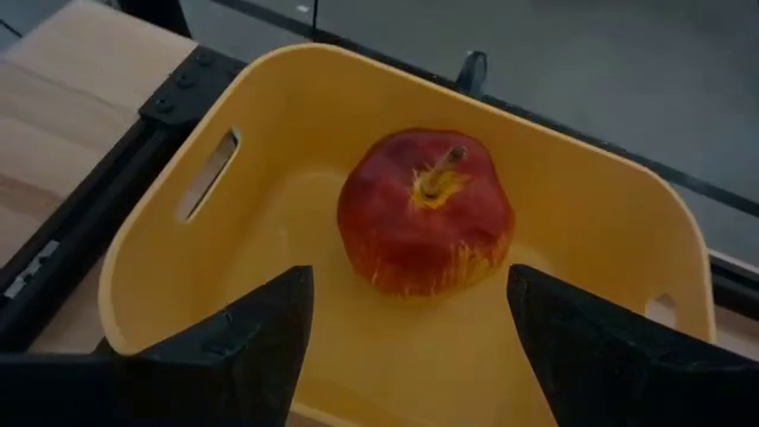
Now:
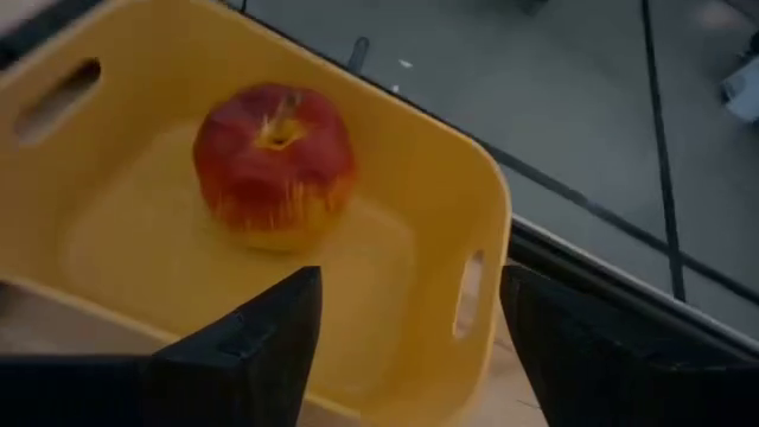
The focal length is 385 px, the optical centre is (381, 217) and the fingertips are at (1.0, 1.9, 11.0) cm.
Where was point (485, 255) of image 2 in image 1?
[677, 300]
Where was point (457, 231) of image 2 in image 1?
[623, 268]
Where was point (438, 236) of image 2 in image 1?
[594, 272]
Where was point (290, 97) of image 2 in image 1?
[454, 153]
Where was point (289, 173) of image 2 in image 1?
[453, 235]
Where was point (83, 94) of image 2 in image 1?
[225, 162]
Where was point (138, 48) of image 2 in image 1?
[268, 106]
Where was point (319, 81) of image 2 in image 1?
[460, 116]
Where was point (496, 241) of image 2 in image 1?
[694, 287]
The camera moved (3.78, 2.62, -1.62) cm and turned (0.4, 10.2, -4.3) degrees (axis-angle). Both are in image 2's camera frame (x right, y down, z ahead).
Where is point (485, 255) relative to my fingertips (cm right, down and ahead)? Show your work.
In image 1: (677, 300)
Lens distortion: small
Without the rotation = (677, 300) rotated by (-0.4, -10.2, 4.3) degrees = (574, 311)
Disparity in x = 574 - 485 = 89 px
Pixels from centre = 574 - 381 = 193 px
Depth = (focal length * move right - pixels from centre * move ahead) / disparity = (385 * 3.78 - 193 * (-1.62)) / 89 = (1455.3 - (-312.66)) / 89 = 1767.96 / 89 = 19.9 cm
Right of the camera = (x - centre x) * depth / focal length = (485 - 381) * 19.9 / 385 = 5.4 cm
Down from the camera = (y - centre y) * depth / focal length = (255 - 217) * 19.9 / 385 = 2.0 cm
From the fingertips = (right, down, depth) - fingertips = (5.4, 2.0, 19.9) - (1.0, 1.9, 11.0) = (4.4, 0.1, 8.9) cm
Between the fingers? no
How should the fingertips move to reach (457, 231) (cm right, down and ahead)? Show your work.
In image 1: (623, 268)
Lens distortion: small
Without the rotation = (623, 268) rotated by (-0.4, -10.2, 4.3) degrees = (532, 280)
Disparity in x = 532 - 457 = 75 px
Pixels from centre = 532 - 381 = 151 px
Depth = (focal length * move right - pixels from centre * move ahead) / disparity = (385 * 3.78 - 151 * (-1.62)) / 75 = (1455.3 - (-244.62)) / 75 = 1699.92 / 75 = 22.7 cm
Right of the camera = (x - centre x) * depth / focal length = (457 - 381) * 22.7 / 385 = 4.5 cm
Down from the camera = (y - centre y) * depth / focal length = (231 - 217) * 22.7 / 385 = 0.8 cm
From the fingertips = (right, down, depth) - fingertips = (4.5, 0.8, 22.7) - (1.0, 1.9, 11.0) = (3.5, -1.1, 11.7) cm
Between the fingers? no
